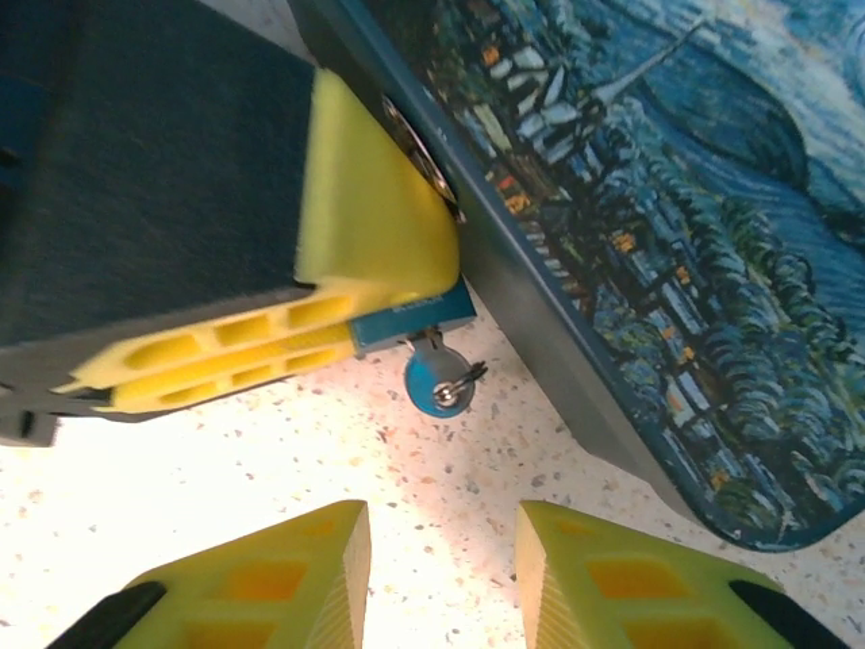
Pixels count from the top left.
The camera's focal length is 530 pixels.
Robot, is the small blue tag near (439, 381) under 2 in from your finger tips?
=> Yes.
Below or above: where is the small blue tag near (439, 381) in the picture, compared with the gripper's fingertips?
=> Above.
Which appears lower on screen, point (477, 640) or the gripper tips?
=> Point (477, 640).
